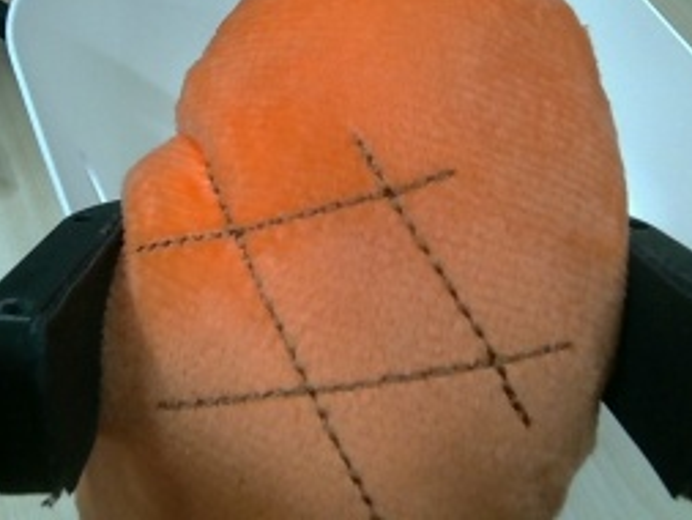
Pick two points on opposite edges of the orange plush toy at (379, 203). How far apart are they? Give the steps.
Real size ≈ 6.1 cm
Edges: (124, 203), (624, 203)
Apparent size = 624 − 124 = 500 px
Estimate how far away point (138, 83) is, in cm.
26.5
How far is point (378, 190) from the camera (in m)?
0.06
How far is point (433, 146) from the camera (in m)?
0.06
